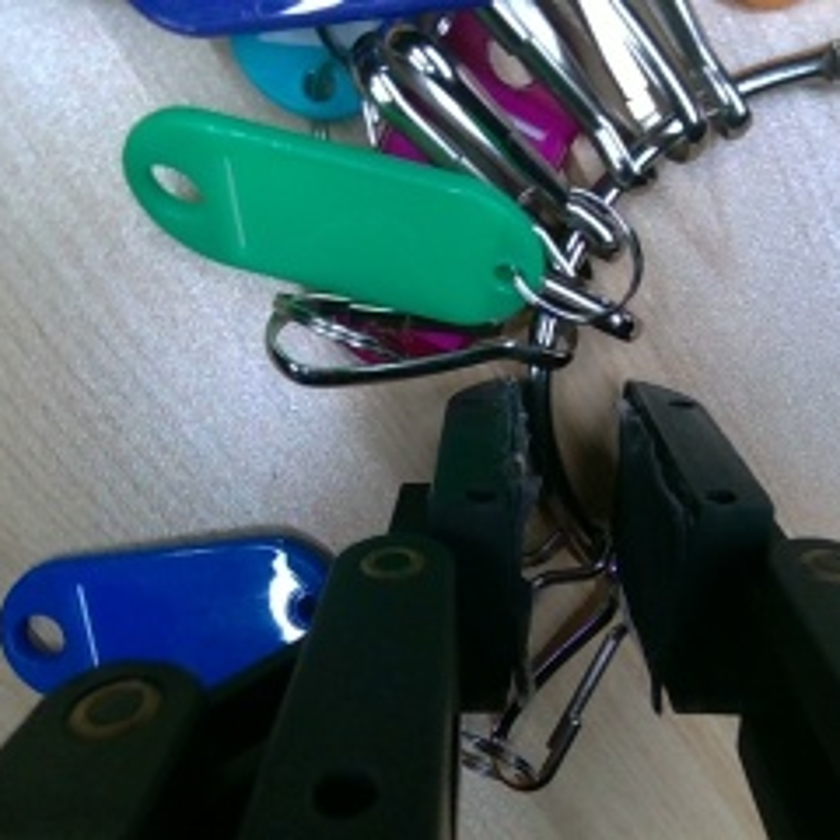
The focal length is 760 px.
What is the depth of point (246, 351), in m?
0.101
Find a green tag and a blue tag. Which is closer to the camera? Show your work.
Green tag: pixel (355, 222), depth ≈ 8.2 cm
Blue tag: pixel (194, 607), depth ≈ 10.7 cm
Depths: 8.2 < 10.7
Answer: green tag
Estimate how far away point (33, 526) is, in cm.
10.5
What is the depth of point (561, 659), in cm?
11.6
